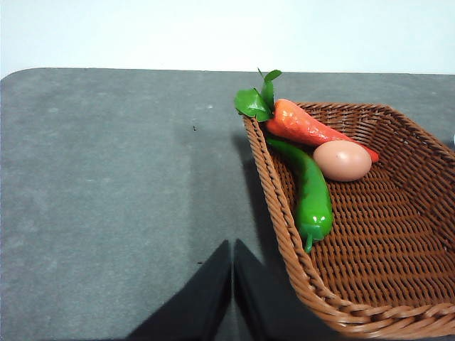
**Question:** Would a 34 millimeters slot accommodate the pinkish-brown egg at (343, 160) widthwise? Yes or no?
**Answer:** No.

